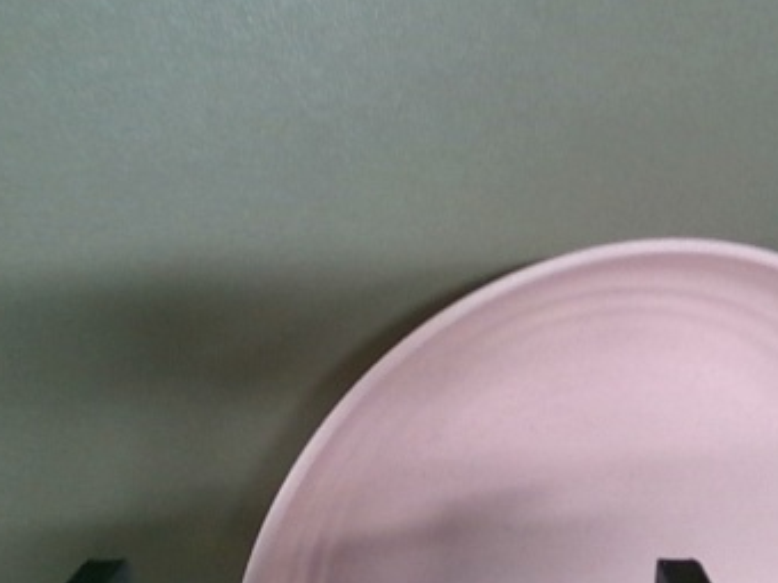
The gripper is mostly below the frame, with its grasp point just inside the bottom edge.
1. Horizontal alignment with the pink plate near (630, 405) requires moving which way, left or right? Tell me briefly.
I'm going with right.
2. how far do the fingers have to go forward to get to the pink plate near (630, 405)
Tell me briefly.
I'd say 64 millimetres.
